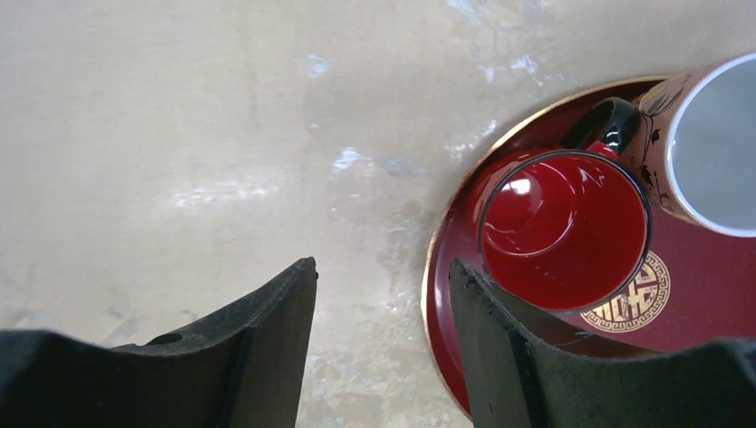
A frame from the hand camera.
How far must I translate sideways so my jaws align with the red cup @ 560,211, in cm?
Estimate: 12.9 cm to the right.

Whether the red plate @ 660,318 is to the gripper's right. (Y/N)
Y

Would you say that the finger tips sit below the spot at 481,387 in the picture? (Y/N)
N.

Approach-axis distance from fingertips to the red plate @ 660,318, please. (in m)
That'd be 0.063 m.

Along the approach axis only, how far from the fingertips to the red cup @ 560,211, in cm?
11.3 cm forward.

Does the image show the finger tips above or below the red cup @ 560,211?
In the image, the finger tips are below the red cup @ 560,211.

